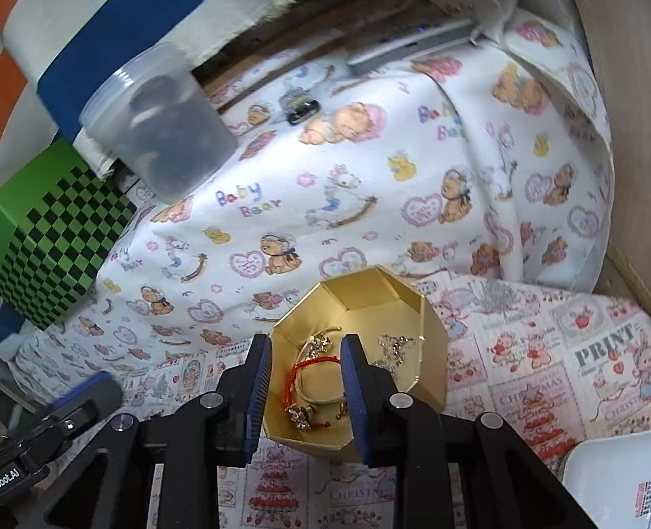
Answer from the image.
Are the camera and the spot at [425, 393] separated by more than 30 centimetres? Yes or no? no
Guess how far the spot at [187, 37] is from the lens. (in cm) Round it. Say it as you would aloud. eighteen centimetres
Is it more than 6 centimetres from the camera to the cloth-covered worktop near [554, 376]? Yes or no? yes
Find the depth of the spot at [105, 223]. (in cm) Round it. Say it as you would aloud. twenty-five centimetres
